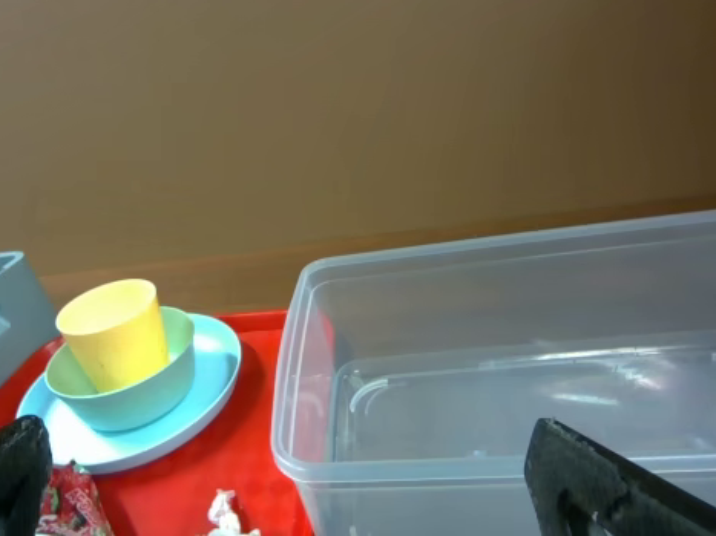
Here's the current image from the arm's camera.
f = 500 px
Turn this picture through a half turn: is the yellow cup then on the left or right of it? right
The small pale blue bowl seen at (117, 411) would vanish from the frame earliest under a pan in which direction, left or right? right
To push the red tray seen at (158, 496) off the nearer of the photo's left and right edges, which side of it do I poke, right or left? right
